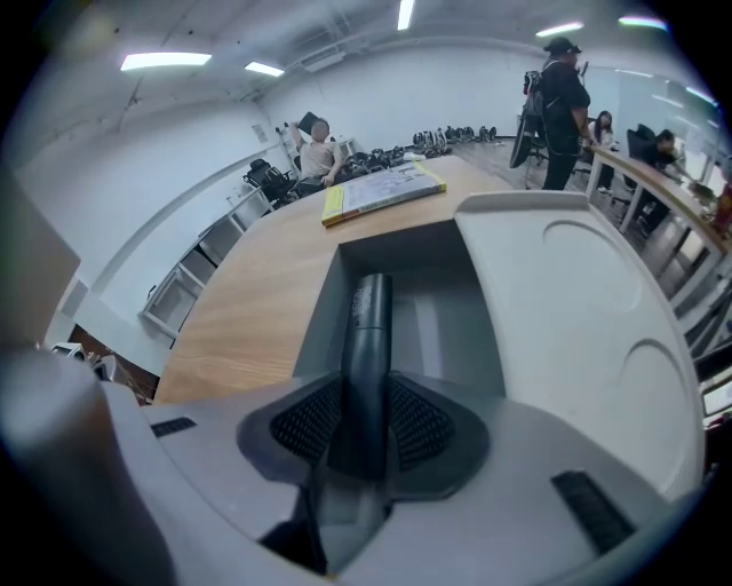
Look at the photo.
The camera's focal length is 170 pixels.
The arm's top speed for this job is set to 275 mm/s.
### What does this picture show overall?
A gripper holds a dark cylindrical object near a grey open container on a wooden table, with several people in the room behind.

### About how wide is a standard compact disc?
A standard compact disc is about 12 centimetres across.

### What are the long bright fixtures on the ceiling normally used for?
Lighting the room

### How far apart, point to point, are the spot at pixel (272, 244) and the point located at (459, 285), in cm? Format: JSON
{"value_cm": 41.8}

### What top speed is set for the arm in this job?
The arm's top speed is set to 275 mm/s.

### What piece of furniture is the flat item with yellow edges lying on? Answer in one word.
Table

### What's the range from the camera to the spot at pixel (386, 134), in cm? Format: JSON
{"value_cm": 358.6}

